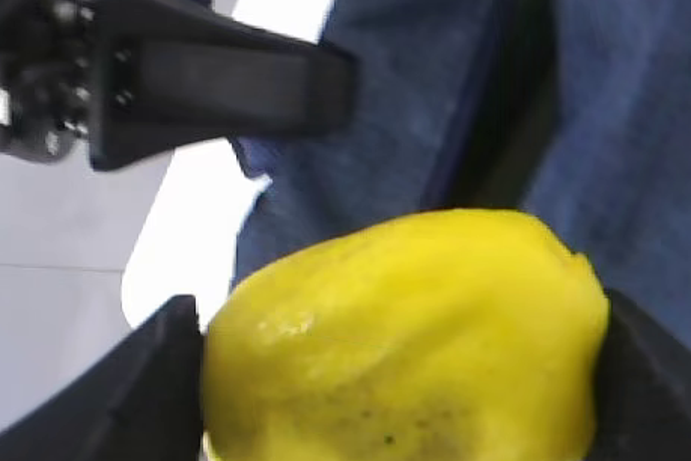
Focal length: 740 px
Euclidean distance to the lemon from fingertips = 2 cm
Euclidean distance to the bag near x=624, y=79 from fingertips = 9 cm
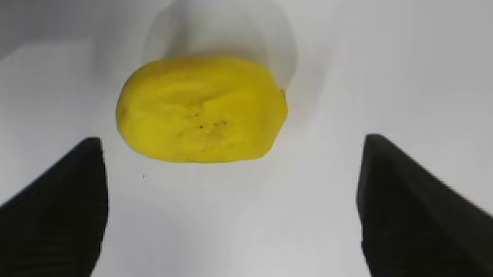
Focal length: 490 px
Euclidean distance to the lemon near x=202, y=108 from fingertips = 6 cm
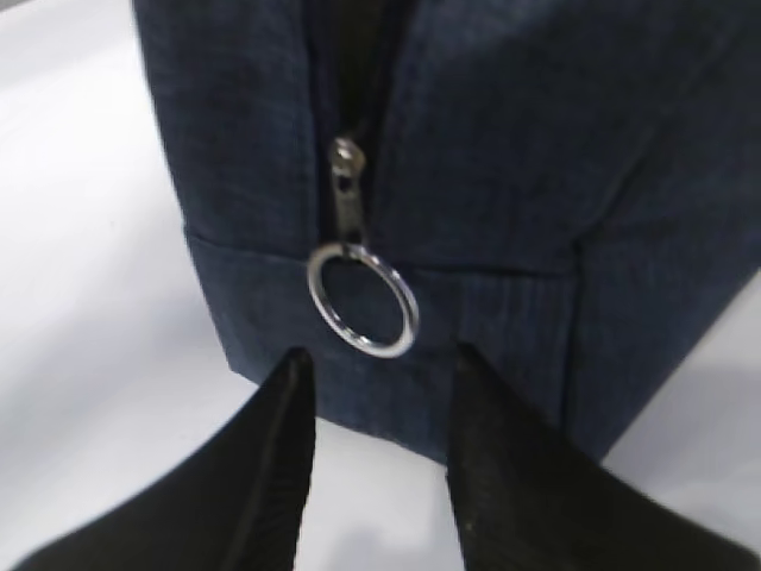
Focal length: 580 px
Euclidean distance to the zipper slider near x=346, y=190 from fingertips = 4 cm
